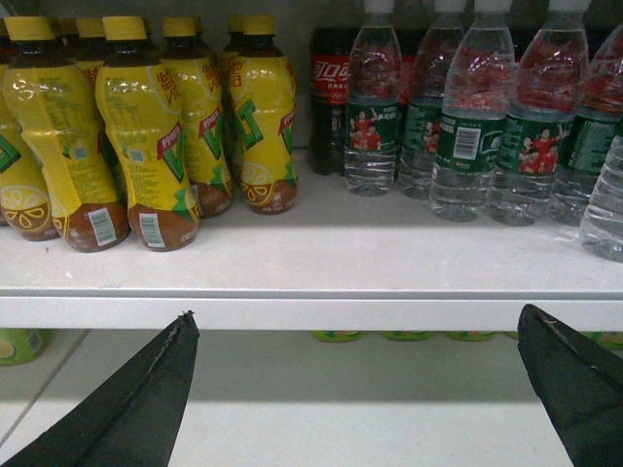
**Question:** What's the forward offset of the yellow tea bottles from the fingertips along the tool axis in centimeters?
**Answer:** 24.9

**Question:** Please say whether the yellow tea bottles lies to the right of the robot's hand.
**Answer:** no

